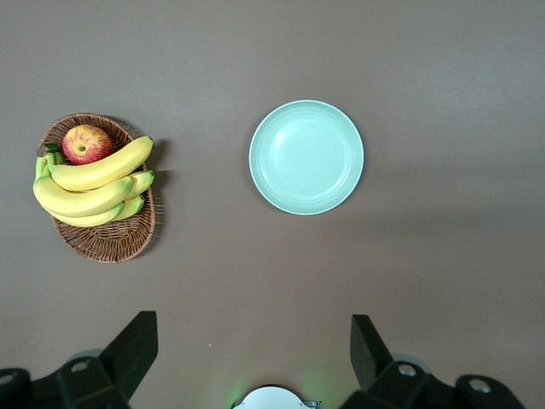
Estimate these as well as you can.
Width-wise, the pale mint-green plate comes in at 7.8 in.
A string stretched from the brown wicker basket at x=114, y=242 to the pale mint-green plate at x=307, y=146 would measure 16.5 in.
The camera depth at the brown wicker basket is 25.6 in.
